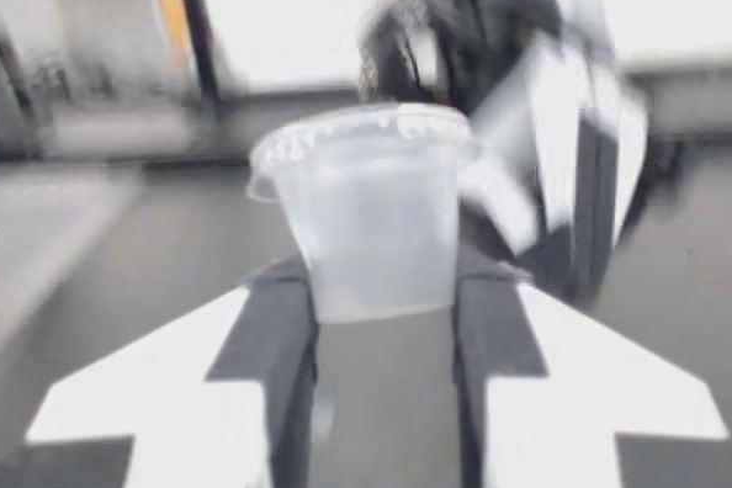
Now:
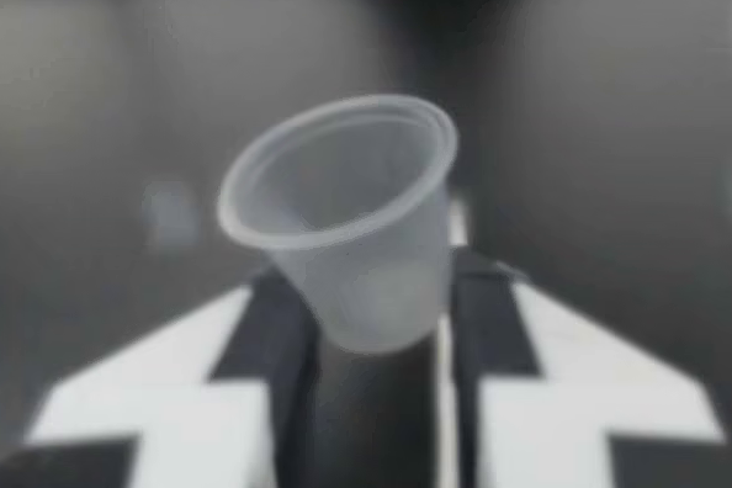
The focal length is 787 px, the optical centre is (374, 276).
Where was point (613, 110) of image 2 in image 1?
[649, 325]
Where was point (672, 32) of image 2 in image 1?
[697, 262]
